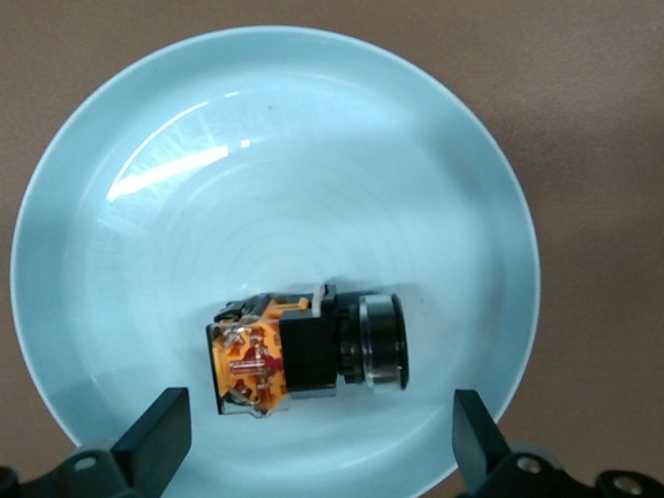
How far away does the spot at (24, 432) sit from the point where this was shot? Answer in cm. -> around 19.0 centimetres
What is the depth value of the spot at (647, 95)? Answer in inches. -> around 6.5 inches
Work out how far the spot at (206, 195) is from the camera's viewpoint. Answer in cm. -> around 16.8 centimetres
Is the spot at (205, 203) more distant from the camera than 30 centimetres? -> no
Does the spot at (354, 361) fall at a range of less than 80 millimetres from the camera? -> no
